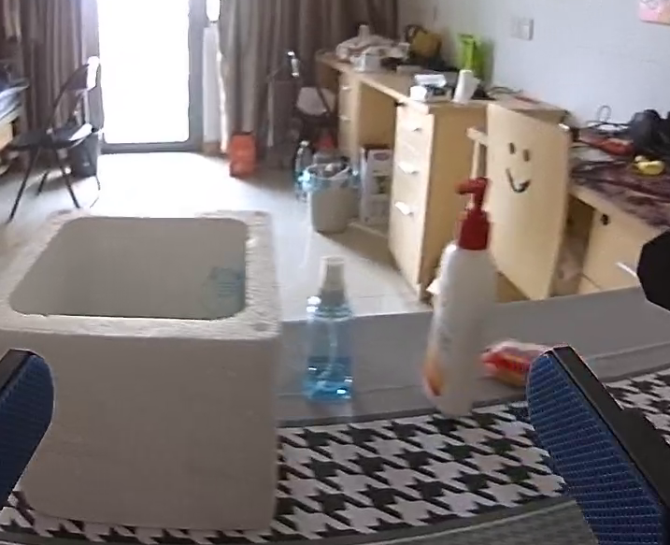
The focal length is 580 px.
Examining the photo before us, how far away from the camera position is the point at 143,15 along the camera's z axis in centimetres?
334.6

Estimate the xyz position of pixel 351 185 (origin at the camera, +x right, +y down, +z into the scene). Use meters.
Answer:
(0.080, -0.404, 2.674)

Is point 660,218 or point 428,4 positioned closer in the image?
point 660,218

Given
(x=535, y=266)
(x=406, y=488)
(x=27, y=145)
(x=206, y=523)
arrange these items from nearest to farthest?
(x=206, y=523)
(x=406, y=488)
(x=535, y=266)
(x=27, y=145)

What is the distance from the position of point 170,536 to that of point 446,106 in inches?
67.04

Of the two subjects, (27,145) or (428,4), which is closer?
(27,145)

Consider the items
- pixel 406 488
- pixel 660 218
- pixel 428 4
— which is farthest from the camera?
pixel 428 4

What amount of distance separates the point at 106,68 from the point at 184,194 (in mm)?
1220

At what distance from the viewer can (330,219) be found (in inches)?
106.54

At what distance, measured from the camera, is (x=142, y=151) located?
3737 mm

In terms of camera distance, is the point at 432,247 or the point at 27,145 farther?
the point at 27,145

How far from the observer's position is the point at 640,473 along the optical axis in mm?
76

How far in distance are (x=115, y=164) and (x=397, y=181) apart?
6.821 ft

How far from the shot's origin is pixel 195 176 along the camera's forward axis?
3336 mm

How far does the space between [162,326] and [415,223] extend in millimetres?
1872

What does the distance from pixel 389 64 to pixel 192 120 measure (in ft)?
5.18

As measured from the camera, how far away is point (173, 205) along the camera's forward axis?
2891 millimetres

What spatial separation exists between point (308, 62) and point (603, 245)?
2.90 m

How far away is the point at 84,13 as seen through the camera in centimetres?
314.5

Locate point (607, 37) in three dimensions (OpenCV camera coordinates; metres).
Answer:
(0.929, -0.741, 1.651)

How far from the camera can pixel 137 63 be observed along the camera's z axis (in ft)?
11.40

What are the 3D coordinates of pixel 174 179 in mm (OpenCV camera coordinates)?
(-947, -534, 3276)

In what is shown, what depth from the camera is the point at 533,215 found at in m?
1.26
